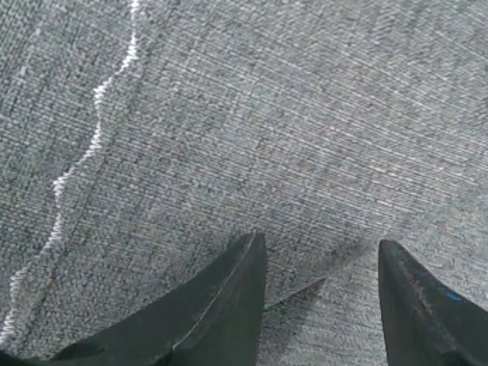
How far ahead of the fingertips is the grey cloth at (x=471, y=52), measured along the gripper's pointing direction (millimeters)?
56

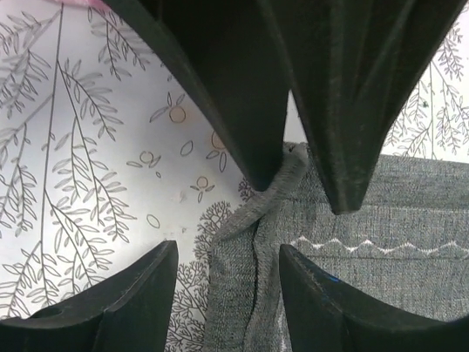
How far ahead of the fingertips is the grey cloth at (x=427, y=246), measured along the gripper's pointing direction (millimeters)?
18

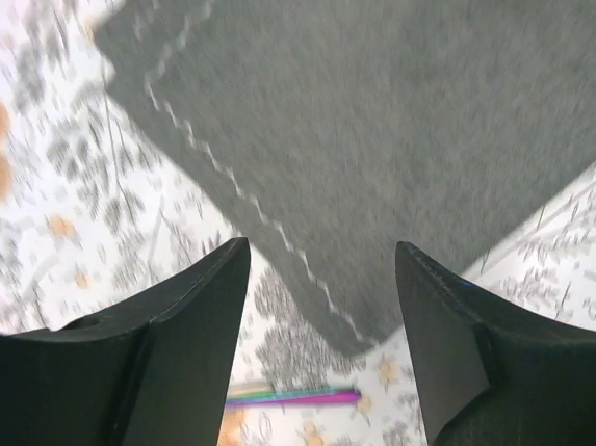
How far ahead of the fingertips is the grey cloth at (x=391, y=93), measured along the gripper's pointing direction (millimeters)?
112

